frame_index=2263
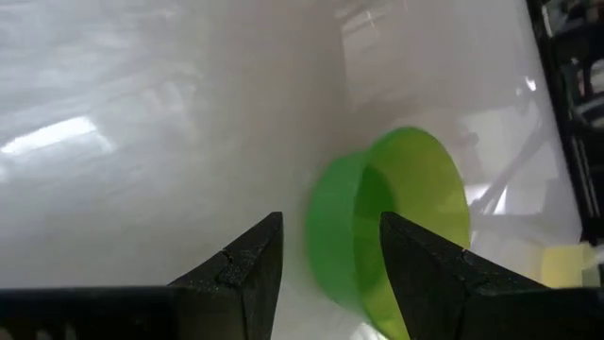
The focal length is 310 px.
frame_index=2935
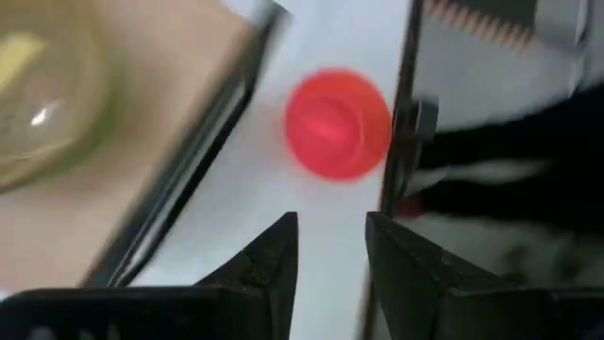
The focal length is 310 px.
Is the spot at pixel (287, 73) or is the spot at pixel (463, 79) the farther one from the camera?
The spot at pixel (463, 79)
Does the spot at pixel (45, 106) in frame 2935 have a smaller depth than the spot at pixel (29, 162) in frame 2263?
Nope
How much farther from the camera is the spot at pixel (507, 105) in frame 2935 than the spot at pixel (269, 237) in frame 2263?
166.3 cm
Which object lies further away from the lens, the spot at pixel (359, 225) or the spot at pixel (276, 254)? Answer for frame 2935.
The spot at pixel (359, 225)
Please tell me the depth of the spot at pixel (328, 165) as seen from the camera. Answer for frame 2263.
20.5 cm
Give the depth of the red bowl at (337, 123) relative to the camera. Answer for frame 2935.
38.8 cm
